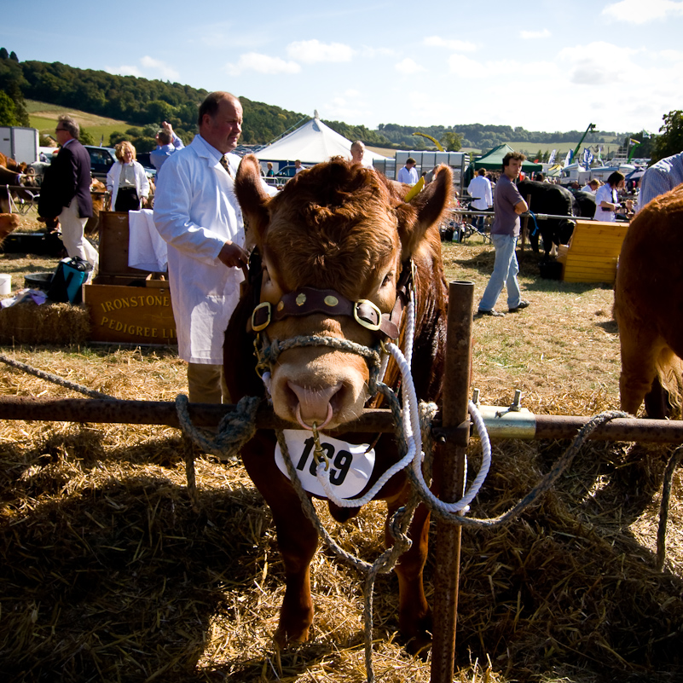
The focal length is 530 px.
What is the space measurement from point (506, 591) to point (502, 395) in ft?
7.14

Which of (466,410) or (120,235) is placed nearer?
(466,410)

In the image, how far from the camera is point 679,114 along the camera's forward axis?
98.4 ft

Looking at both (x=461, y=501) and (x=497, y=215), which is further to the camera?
(x=497, y=215)

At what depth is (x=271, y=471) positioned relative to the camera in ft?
7.72

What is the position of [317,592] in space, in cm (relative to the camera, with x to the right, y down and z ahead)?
(-13, 133, 283)

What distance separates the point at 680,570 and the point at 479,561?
45.2 inches

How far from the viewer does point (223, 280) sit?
3.59m

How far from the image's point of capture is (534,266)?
41.0 feet

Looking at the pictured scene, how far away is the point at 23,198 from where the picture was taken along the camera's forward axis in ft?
55.6

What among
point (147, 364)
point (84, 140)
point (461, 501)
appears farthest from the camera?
point (84, 140)

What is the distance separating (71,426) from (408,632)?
265 cm

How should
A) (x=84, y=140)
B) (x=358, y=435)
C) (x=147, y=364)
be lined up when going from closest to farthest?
(x=358, y=435), (x=147, y=364), (x=84, y=140)

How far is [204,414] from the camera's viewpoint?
5.38 feet

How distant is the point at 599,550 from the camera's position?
118 inches

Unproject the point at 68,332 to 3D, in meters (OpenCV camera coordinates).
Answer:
(-3.11, -0.11, 6.08)

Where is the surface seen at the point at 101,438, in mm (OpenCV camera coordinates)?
(-1675, 679, 3725)

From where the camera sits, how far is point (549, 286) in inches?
419

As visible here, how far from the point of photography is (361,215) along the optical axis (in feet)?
5.82

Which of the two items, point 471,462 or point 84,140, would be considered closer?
point 471,462

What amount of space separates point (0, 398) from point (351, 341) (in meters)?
1.10

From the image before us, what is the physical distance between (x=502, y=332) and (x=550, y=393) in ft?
7.83

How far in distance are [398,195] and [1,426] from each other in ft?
10.9
